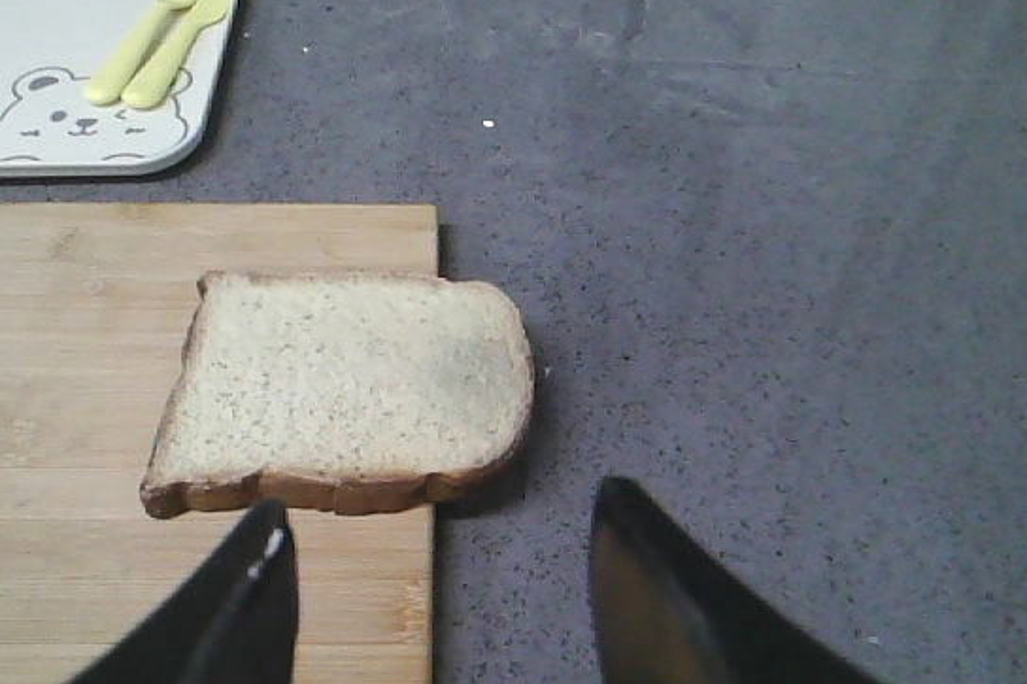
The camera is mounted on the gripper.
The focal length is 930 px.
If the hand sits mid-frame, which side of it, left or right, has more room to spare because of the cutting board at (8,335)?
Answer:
right
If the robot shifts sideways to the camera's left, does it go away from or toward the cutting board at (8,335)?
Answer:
toward
